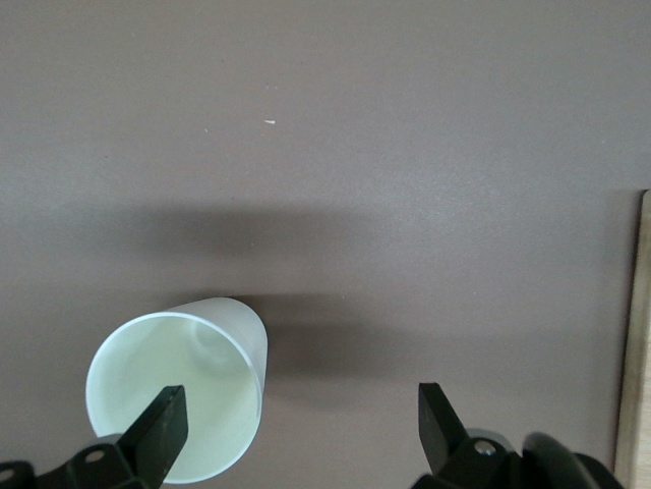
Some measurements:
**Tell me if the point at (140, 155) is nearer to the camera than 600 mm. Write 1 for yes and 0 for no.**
1

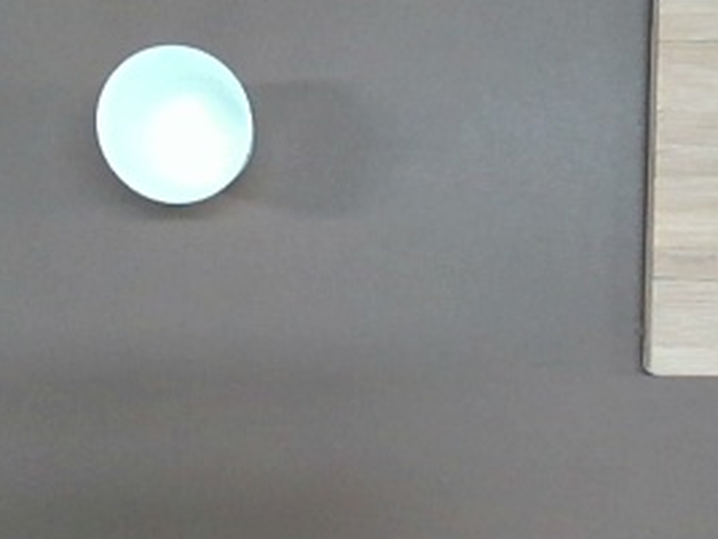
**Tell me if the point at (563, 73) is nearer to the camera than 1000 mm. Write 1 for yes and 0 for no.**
1

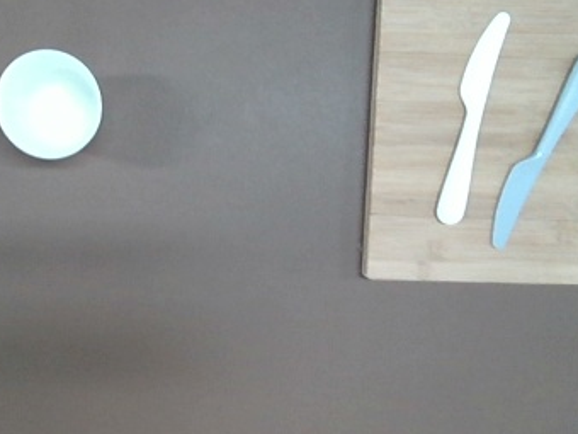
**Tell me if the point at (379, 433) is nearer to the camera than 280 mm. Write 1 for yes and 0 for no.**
0

